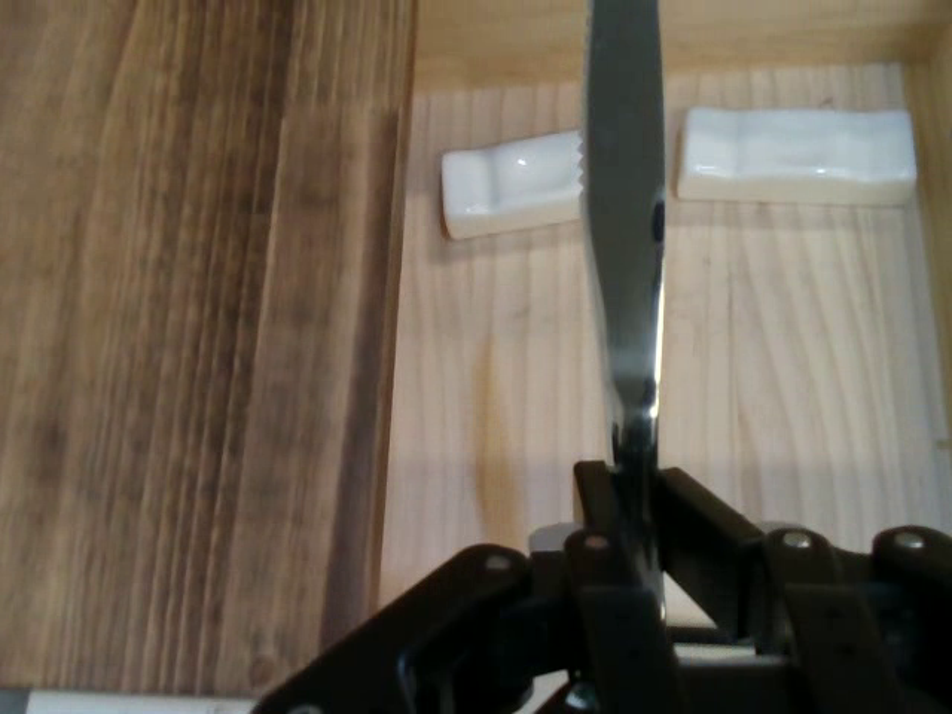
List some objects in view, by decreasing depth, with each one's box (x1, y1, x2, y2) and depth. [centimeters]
1. white ceramic chopstick rest: [442, 131, 580, 239], 44.4 cm
2. white ceramic chopstick rest: [678, 109, 916, 205], 42.9 cm
3. wooden tray: [381, 0, 952, 601], 41.6 cm

